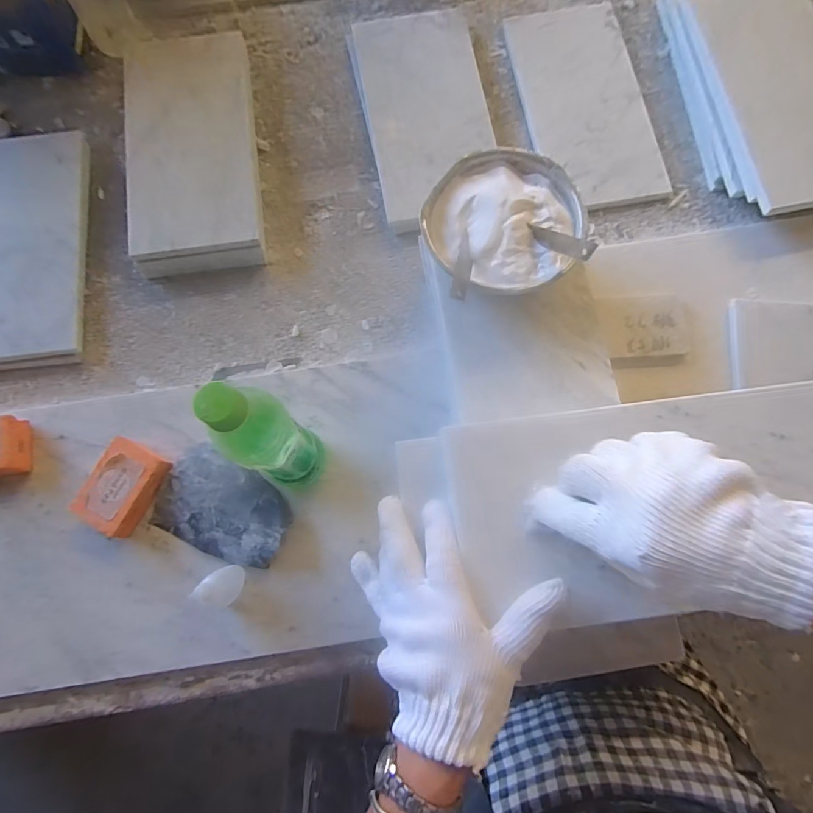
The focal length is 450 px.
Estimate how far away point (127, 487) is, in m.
0.45
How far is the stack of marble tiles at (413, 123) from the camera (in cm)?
57.3
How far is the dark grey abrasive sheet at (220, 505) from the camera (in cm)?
47.0
